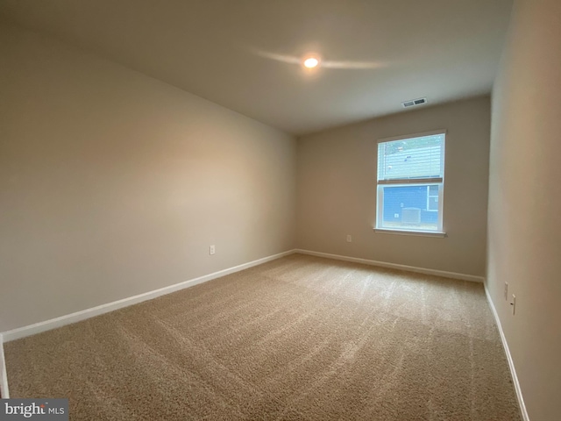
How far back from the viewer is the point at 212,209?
125 inches

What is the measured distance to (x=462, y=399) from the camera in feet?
4.06

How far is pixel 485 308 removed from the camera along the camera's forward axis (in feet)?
7.49

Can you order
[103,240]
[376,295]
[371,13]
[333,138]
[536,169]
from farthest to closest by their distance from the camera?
1. [333,138]
2. [376,295]
3. [103,240]
4. [371,13]
5. [536,169]

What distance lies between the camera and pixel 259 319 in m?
2.09

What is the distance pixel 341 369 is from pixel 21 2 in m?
3.19

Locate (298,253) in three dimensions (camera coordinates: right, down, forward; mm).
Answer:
(361, 872, 4668)

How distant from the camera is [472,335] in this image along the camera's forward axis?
183cm

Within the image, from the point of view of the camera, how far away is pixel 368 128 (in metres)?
3.83

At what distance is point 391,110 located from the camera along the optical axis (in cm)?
336

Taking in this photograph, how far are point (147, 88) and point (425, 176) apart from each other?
147 inches

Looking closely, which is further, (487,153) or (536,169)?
(487,153)

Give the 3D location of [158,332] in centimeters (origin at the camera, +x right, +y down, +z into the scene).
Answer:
(-99, 99, 187)

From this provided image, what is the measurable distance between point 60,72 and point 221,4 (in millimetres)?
1500

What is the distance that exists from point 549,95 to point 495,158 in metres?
1.72

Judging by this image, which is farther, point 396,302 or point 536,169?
point 396,302

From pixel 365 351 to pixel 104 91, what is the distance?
3.13m

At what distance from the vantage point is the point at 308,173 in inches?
180

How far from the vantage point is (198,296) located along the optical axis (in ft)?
8.45

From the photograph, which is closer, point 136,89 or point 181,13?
point 181,13

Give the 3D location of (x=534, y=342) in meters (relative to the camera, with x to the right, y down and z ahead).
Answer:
(1.15, 0.60, 1.05)

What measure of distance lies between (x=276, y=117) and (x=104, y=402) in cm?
358

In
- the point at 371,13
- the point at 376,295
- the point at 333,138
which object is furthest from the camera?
the point at 333,138
